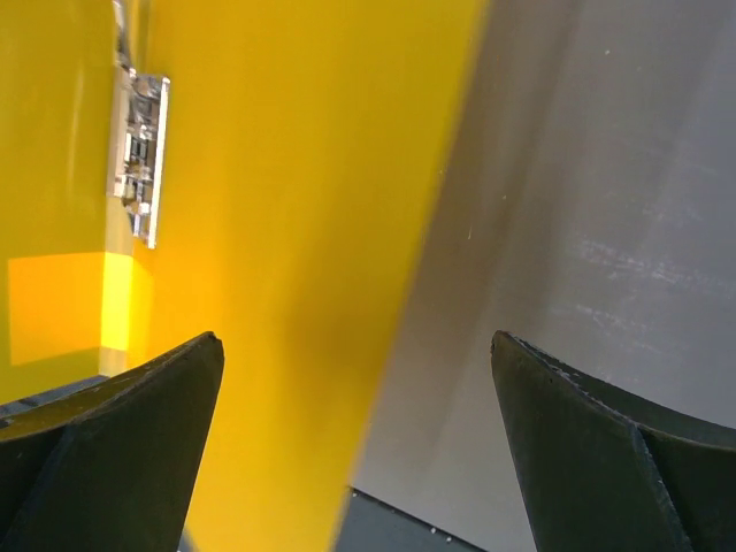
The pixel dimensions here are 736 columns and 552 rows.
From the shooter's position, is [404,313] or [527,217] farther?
[404,313]

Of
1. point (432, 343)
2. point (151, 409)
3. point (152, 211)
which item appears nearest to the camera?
point (151, 409)

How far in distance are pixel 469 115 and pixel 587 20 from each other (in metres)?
0.060

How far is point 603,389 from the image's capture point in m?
0.097

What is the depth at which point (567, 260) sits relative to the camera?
20.9cm

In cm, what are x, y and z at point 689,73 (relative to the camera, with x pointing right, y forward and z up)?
(12.9, 17.9, 8.3)

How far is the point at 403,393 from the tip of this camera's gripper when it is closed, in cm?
11.3

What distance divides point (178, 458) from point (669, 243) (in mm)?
205

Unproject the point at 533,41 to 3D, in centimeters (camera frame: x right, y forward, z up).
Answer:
(7.2, 19.5, 10.4)

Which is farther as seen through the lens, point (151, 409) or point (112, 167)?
point (112, 167)

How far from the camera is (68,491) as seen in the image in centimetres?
7.0

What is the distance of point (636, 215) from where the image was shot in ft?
0.642

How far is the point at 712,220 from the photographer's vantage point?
0.187 metres

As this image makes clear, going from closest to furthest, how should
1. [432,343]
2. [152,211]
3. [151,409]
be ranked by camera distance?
[151,409], [432,343], [152,211]

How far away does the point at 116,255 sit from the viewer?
29.3 centimetres

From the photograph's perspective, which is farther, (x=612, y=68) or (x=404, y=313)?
(x=404, y=313)

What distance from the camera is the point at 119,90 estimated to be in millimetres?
258

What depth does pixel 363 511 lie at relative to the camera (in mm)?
277

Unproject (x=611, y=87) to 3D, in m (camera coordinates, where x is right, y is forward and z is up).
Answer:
(0.103, 0.189, 0.081)

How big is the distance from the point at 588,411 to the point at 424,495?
0.656 feet

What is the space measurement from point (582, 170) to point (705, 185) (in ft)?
0.157

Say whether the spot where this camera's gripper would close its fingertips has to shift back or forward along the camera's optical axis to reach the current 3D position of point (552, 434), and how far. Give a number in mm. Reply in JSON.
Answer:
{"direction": "back", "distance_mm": 46}

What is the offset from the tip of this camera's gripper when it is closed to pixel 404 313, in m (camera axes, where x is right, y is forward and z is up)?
(0.023, 0.092, 0.002)

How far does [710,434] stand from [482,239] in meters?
0.155

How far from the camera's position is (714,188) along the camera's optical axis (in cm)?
18.4

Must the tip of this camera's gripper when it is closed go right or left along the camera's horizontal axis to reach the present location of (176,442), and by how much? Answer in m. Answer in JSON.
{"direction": "left", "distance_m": 0.043}

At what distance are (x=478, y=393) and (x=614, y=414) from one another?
0.159m
